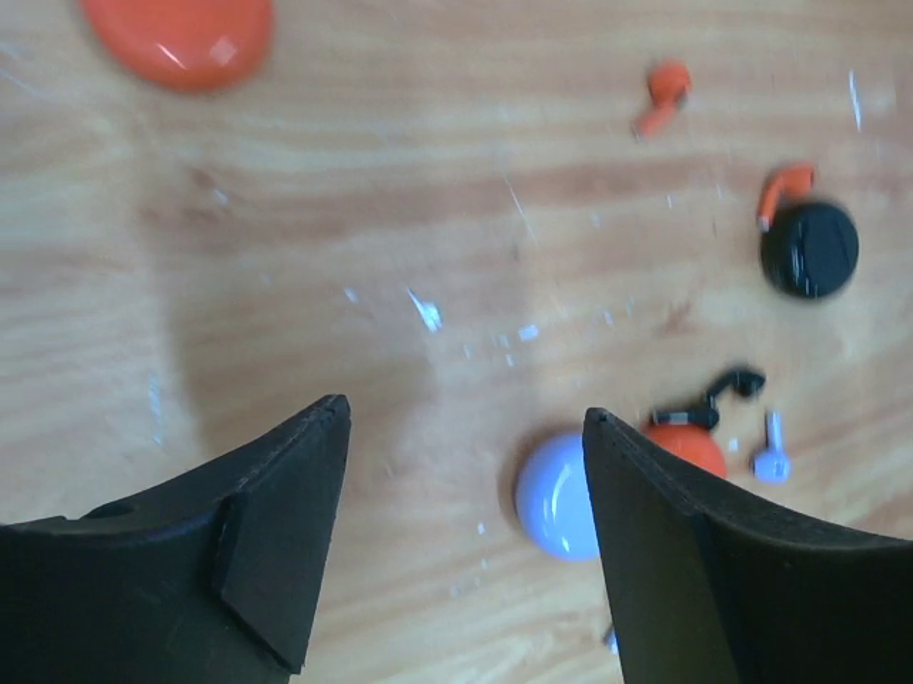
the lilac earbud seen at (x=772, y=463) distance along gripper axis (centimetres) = 5
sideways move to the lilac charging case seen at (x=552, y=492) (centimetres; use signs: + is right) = 3
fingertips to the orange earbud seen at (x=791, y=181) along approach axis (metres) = 0.14
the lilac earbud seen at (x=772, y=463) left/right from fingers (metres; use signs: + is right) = 0.15
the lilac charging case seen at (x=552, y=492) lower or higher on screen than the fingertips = lower
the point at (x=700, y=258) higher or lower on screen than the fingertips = higher
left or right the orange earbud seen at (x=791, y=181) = right
